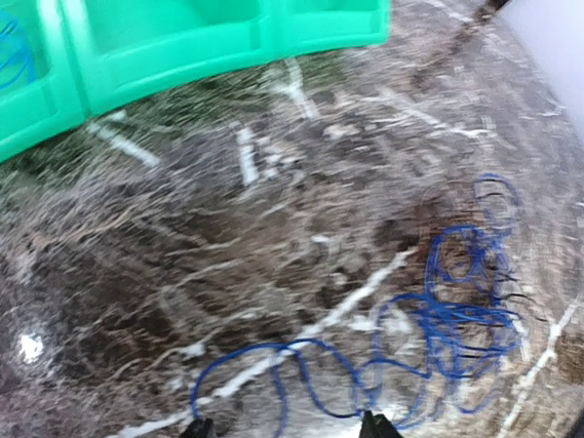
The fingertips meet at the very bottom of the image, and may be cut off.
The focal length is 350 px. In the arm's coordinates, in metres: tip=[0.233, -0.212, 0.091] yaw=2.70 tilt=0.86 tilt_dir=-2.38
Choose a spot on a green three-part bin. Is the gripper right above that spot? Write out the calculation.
Green three-part bin: pixel (183, 33)
Where the gripper would land: (227, 410)
Offset right in the image: about -0.048 m
Offset up in the image: about 0.182 m
Image right, in the arm's axes = (cos(yaw), sin(yaw)) = (cos(2.70), sin(2.70)) = (-0.904, 0.427)
Image up, in the arm's axes = (-sin(yaw), cos(yaw)) = (-0.427, -0.904)
Move = offset right * image right + offset up * image up = -0.048 * (-0.904, 0.427) + 0.182 * (-0.427, -0.904) = (-0.034, -0.185) m
Goal = tip + move = (0.233, -0.212) + (-0.034, -0.185) = (0.199, -0.397) m
Distance to move = sqrt((-0.034)^2 + (-0.185)^2) = 0.188 m
Lined up (within 0.02 m)? 0.188 >= 0.02, so no
